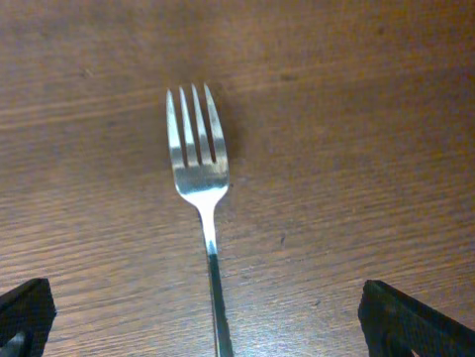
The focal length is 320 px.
gripper tip distance to the fork at (202,178) ... 65 mm
